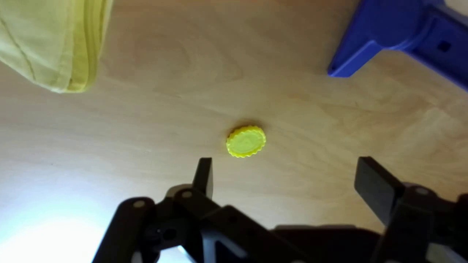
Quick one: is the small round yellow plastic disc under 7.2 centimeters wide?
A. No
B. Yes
B
